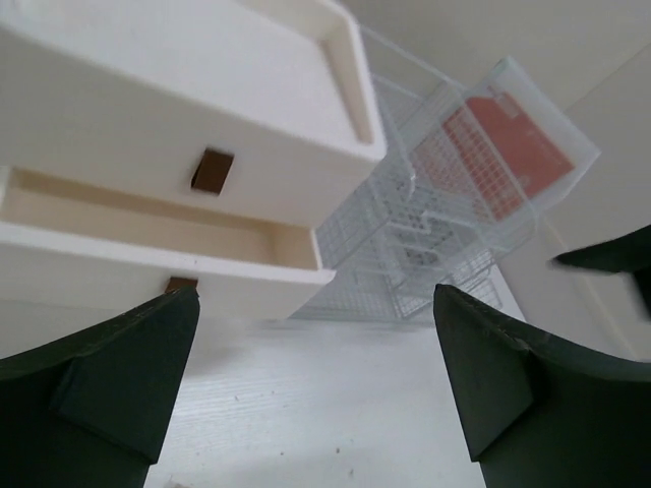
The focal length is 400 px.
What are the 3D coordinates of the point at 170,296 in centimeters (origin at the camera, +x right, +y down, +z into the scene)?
(-5.1, 1.5, 12.9)

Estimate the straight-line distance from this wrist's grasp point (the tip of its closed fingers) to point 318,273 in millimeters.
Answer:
204

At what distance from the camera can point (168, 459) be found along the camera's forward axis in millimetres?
346

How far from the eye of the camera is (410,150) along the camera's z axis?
2.246 ft

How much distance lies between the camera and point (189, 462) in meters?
0.35

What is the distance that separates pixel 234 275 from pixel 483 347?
23.2 centimetres

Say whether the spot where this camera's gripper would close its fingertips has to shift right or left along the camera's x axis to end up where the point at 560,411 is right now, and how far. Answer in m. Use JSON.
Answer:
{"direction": "right", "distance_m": 0.045}

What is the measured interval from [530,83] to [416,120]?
0.565 ft

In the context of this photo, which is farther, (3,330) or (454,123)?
(454,123)

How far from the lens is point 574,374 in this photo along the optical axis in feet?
0.21

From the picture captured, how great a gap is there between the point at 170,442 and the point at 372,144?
0.32 metres

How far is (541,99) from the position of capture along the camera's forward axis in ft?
1.86

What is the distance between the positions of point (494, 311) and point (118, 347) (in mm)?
97

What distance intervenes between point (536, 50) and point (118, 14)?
0.66m

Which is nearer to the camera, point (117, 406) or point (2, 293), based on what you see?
point (117, 406)

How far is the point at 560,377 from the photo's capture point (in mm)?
66

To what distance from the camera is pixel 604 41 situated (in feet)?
2.23

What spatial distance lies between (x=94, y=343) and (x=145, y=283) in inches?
8.34

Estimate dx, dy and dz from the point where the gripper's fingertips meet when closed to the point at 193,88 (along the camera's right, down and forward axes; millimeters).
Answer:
(-75, -113, 88)

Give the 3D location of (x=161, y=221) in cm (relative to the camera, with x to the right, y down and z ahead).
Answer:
(-14.7, -2.5, 34.9)

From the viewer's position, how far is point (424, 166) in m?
0.68

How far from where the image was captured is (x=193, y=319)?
0.15 meters

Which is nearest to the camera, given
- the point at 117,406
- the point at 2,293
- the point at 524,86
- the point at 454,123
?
the point at 117,406

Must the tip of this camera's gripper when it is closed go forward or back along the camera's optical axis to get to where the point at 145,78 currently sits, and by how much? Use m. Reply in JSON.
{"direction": "forward", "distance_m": 0.070}

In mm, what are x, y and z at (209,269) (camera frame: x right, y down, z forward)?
(-88, 15, 293)

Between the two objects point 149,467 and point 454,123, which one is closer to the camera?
point 149,467

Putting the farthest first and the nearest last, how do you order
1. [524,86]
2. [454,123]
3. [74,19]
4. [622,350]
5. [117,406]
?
[622,350]
[454,123]
[524,86]
[74,19]
[117,406]
